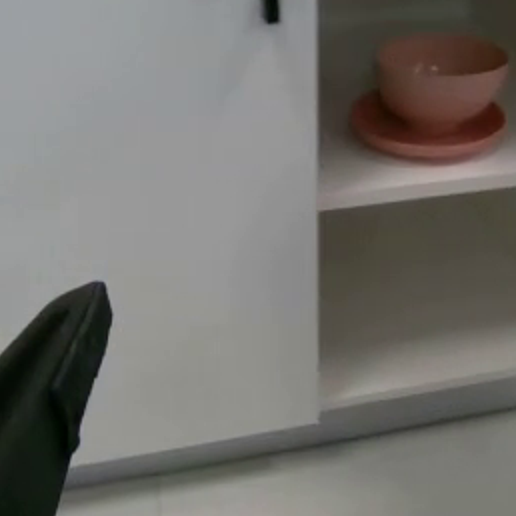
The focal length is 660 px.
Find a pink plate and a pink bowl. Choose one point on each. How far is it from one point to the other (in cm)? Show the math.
Pink plate: pixel (385, 133), depth: about 66.3 cm
Pink bowl: pixel (447, 81), depth: about 63.1 cm
Offset across the image: about 7.0 cm
Depth offset = 66.3 - 63.1 = 3.2 cm
Distance = sqrt(offset across the image^2 + depth offset^2) = sqrt(7.0^2 + 3.2^2) = 7.7 cm
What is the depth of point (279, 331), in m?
0.674
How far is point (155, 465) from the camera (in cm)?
82.2
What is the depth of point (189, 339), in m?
0.648
